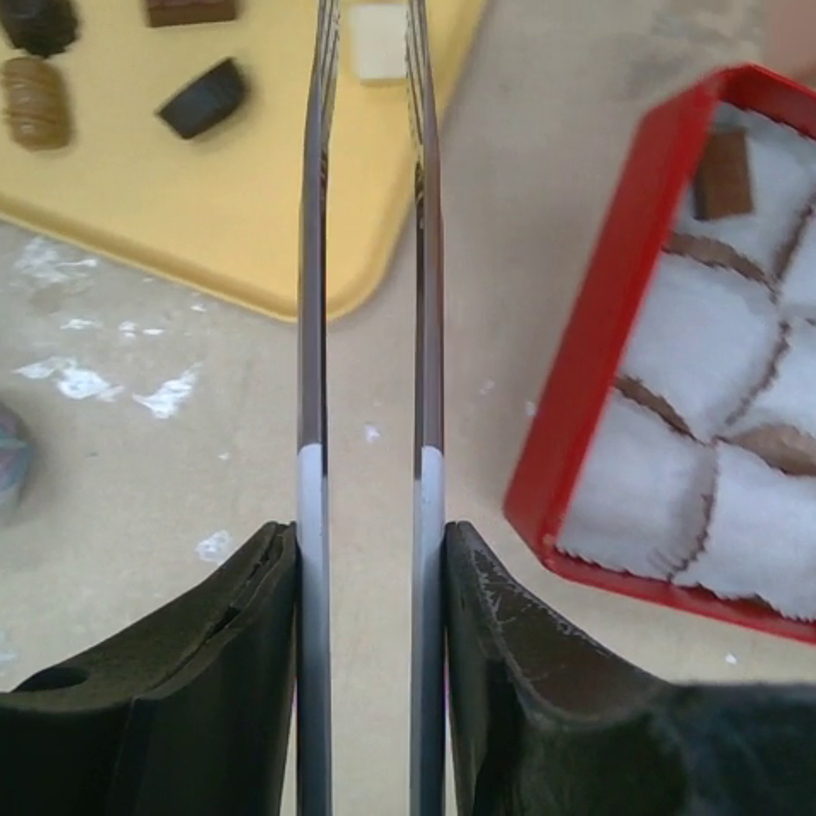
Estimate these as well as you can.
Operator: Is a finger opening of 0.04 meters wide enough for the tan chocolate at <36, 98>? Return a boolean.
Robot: True
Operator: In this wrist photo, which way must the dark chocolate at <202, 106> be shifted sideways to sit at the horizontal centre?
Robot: Right
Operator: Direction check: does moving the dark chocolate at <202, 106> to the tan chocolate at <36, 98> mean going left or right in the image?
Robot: Left
